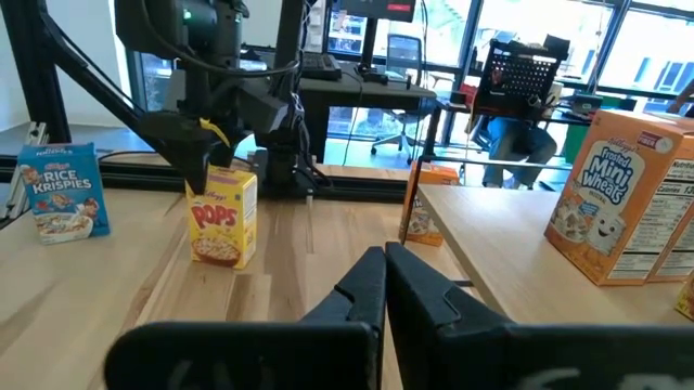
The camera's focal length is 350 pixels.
> Looking at this photo, is the point at (431, 132) or the point at (190, 60) farther from where the picture was taken?
The point at (431, 132)
> How far into the scene is the point at (287, 38), counting from the camera, in m?
0.55 meters
> Check which of the point at (629, 26) and the point at (86, 133) is farther from the camera.
The point at (629, 26)
> Checking: how far is the point at (190, 60) from the point at (629, 26), in m?
4.86 meters
> Camera-to-point at (648, 90) range, in m?
3.94 meters
> Report the depth value at the point at (239, 51). Report lengths in m.
0.38 meters
> how far between the point at (431, 132) and the point at (287, 38)
Report lengths in m.
2.50 meters
